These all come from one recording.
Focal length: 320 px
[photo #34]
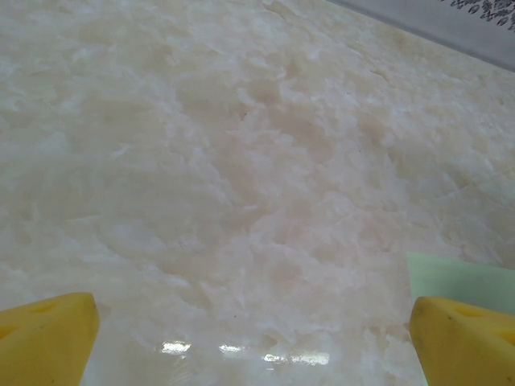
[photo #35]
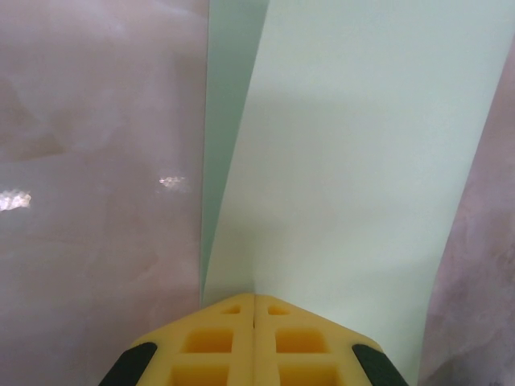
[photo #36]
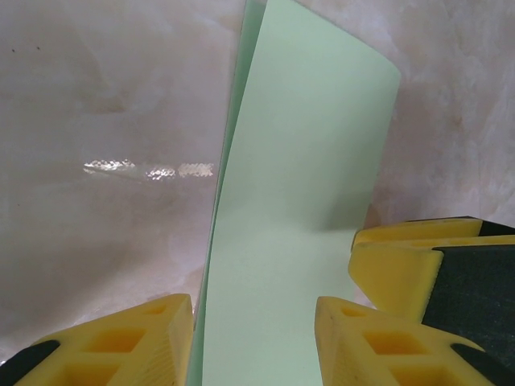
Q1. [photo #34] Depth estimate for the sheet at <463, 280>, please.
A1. 31.9 centimeters

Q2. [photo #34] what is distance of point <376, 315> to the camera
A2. 27.4 centimeters

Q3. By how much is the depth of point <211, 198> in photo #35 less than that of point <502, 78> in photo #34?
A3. 42.5 centimeters

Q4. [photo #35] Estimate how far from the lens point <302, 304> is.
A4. 10.2 centimeters

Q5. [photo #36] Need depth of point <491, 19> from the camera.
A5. 23.7 centimeters

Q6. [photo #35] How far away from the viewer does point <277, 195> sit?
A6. 9.4 centimeters

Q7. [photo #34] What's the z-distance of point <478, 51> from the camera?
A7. 54.6 centimeters

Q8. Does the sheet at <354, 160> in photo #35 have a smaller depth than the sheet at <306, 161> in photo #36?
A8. yes

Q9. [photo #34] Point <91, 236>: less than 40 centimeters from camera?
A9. yes

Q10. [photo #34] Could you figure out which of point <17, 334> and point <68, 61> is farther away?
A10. point <68, 61>

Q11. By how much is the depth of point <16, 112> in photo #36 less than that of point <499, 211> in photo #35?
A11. 6.7 centimeters

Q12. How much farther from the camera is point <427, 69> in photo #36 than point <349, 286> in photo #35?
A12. 8.6 centimeters

